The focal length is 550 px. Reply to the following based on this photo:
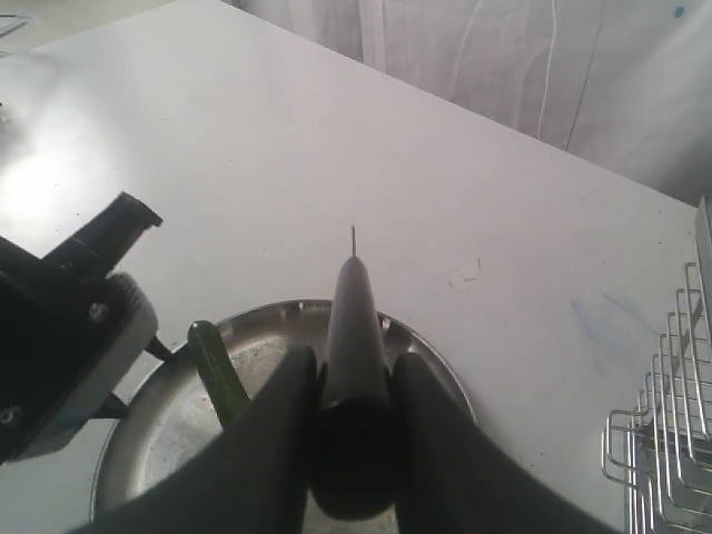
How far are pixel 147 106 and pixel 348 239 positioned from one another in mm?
438

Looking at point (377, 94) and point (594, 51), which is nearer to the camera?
point (594, 51)

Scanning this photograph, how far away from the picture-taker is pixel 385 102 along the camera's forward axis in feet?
2.49

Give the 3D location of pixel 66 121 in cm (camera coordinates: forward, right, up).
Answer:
(79.2, -41.3, 17.9)

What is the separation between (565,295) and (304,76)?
54.0 centimetres

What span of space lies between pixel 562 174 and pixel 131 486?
50.5 centimetres

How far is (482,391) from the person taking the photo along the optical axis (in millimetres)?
417

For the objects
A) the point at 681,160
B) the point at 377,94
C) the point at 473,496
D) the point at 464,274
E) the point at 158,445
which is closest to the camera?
the point at 473,496

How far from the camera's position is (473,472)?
72 mm

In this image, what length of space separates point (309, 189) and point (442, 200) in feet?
0.49

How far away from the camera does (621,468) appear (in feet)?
1.19

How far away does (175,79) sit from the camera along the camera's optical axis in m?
0.87

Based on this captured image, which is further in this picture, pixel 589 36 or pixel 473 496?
pixel 589 36

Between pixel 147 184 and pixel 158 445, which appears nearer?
pixel 158 445

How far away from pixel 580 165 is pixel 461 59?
265 mm

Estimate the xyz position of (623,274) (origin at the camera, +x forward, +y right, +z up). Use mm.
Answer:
(490, 238, -24)

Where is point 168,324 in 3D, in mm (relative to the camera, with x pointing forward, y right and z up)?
(489, -166, -69)

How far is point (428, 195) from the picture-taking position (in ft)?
1.96

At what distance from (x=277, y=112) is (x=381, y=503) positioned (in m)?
0.71

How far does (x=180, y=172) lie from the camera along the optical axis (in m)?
0.67

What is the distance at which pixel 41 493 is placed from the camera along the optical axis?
391 mm

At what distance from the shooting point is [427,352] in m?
0.43

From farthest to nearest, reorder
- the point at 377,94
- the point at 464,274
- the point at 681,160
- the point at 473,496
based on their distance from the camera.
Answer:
the point at 377,94 > the point at 681,160 > the point at 464,274 > the point at 473,496
